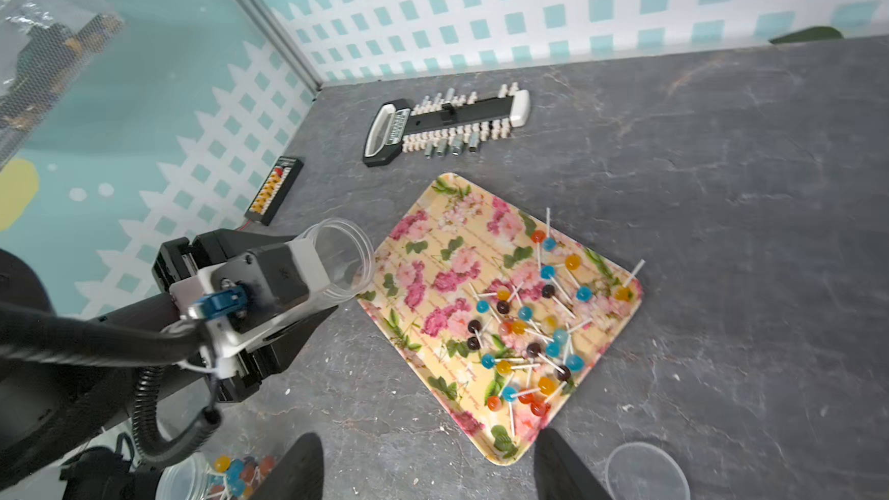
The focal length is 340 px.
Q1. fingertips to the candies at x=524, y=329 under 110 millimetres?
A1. no

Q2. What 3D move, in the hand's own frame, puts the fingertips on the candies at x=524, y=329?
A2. right: 102 millimetres, down: 126 millimetres, forward: 229 millimetres

